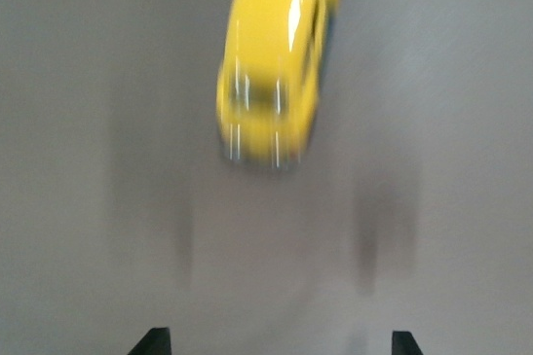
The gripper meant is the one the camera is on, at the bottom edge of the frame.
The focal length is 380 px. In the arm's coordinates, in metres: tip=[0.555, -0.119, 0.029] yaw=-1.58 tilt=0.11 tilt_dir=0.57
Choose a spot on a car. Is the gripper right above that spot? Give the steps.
Car: at (278, 60)
Where the gripper would land: (291, 314)
Gap right in the picture ~ 0.001 m
Gap up in the picture ~ 0.115 m
Picture right, in the arm's axes = (cos(yaw), sin(yaw)) = (cos(-1.58), sin(-1.58)) = (-0.009, -1.000)
Picture up, in the arm's axes = (-sin(yaw), cos(yaw)) = (1.000, -0.009)
Move = gap right * picture right + gap up * picture up = 0.001 * (-0.009, -1.000) + 0.115 * (1.000, -0.009) = (0.115, -0.002) m
New position = tip + move = (0.555, -0.119) + (0.115, -0.002) = (0.670, -0.121) m
Length of the move = sqrt(0.115**2 + (-0.002)**2) = 0.115 m
Lined up (within 0.02 m)? 0.115 >= 0.02, so no
